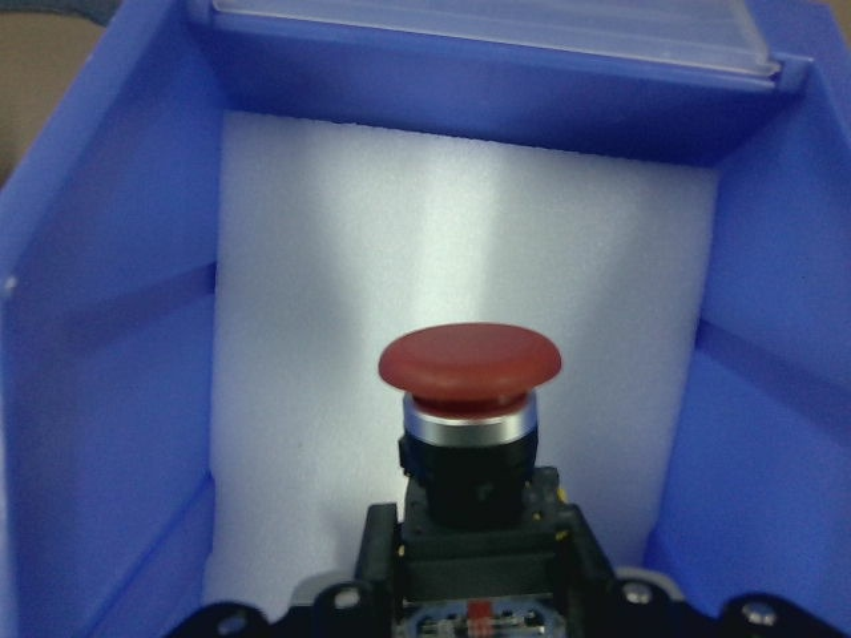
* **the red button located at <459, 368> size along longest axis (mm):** 41
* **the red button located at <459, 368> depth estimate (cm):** 13
